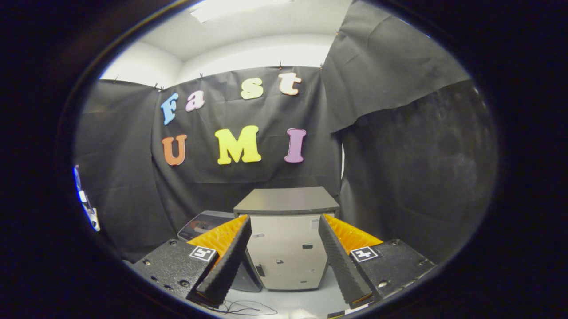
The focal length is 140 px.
- Check: the black cloth at x=399, y=177 nearer than 30 inches to camera? Write 1 for yes and 0 for no.
- 1
- Point x=207, y=244 from the black cloth at x=399, y=177, distance, in inches?
- ~25.6 inches
- Please tell me whether point x=315, y=232 or point x=383, y=156 is farther from the camera.
- Point x=383, y=156
- What's the depth of point x=376, y=219 in this frame, in inches?
- ~23.9 inches
- How far into the scene is point x=353, y=154, counting from the camera, in inches?
- ~33.2 inches
- Report the depth value at point x=342, y=108. (Unit: inches)
- ~29.6 inches
- How far back from the lens is point x=336, y=108, in inches?
- ~32.9 inches
